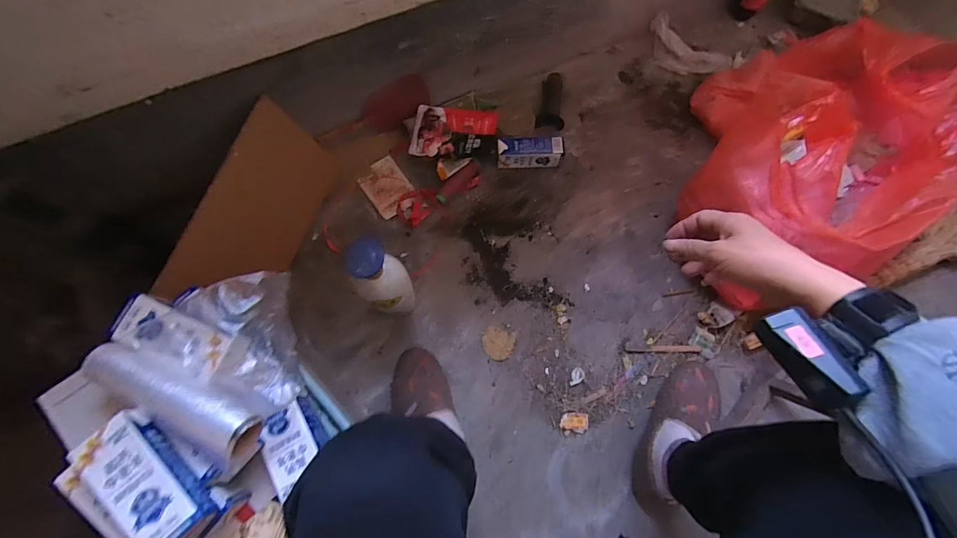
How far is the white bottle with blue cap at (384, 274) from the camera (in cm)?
64.1
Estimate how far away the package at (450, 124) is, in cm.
82.6
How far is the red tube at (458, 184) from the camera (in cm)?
81.9
